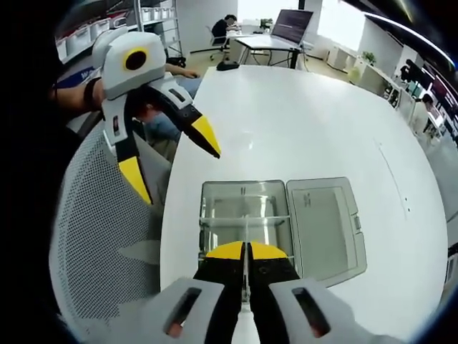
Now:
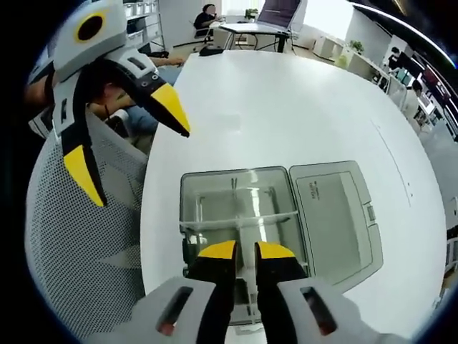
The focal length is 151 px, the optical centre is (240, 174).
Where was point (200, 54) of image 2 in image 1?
[218, 69]
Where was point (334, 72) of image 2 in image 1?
[343, 88]
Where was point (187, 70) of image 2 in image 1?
[205, 85]
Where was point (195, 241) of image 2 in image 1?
[209, 235]
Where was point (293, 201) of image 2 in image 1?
[286, 208]
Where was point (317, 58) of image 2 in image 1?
[330, 70]
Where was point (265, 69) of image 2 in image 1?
[278, 86]
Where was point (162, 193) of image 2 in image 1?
[184, 196]
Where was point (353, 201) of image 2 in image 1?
[341, 211]
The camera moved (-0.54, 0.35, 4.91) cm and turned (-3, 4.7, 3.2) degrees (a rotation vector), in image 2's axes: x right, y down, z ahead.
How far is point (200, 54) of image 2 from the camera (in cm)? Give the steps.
Same point in image 1: (218, 69)
Lens distortion: too large to triangulate
Estimated depth ≈ 44.7 cm
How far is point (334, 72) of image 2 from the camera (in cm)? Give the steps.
Same point in image 1: (343, 88)
Lens distortion: too large to triangulate
Estimated depth ≈ 48.2 cm
